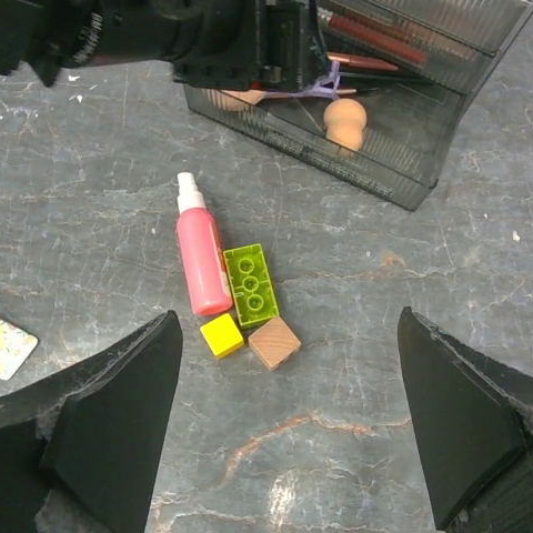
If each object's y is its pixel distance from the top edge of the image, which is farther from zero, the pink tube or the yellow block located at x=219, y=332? The yellow block
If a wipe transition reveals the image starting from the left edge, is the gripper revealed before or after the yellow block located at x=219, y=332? After
